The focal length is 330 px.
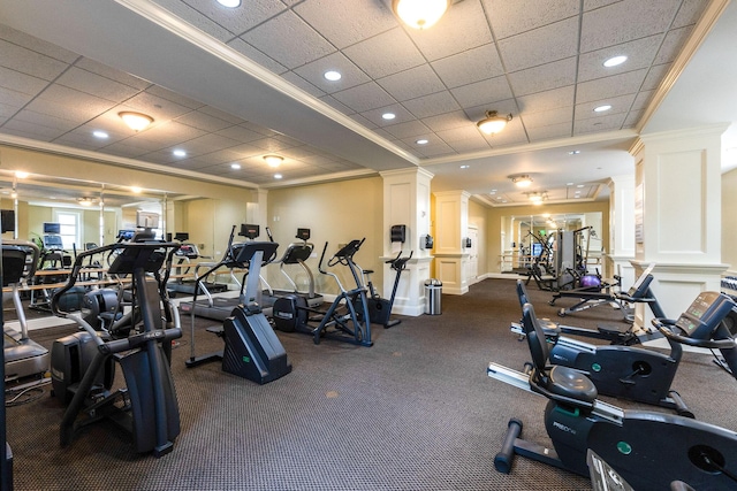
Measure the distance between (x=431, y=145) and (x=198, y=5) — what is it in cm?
357

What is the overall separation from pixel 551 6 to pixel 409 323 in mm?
4399

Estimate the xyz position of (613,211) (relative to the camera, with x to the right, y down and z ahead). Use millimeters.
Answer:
(5300, -748, 7059)

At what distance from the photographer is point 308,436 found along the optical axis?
226 cm

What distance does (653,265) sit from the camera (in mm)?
3766

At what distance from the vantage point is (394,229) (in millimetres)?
5961

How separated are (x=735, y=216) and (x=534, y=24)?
23.2 ft

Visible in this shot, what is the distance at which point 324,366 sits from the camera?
3.55 m

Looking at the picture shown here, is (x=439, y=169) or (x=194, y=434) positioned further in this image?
(x=439, y=169)

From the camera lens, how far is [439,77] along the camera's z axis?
3.04 m

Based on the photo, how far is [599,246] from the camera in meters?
11.7

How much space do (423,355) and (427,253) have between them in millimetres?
2975

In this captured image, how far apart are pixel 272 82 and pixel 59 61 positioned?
180 cm

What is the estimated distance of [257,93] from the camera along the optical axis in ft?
10.3

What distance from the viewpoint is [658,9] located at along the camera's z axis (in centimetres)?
215

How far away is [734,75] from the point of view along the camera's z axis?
107 inches

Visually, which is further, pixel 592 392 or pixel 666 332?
pixel 666 332

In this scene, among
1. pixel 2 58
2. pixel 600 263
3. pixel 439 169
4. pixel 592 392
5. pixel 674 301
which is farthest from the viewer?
pixel 600 263

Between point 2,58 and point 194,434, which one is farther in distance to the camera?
point 2,58

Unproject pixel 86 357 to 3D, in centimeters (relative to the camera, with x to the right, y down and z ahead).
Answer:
(-227, 90, 262)

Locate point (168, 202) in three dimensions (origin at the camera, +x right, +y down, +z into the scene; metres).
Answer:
(-5.08, -1.08, 8.29)

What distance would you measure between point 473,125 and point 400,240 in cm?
239

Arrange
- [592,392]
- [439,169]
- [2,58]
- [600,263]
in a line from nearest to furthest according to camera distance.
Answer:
1. [592,392]
2. [2,58]
3. [439,169]
4. [600,263]
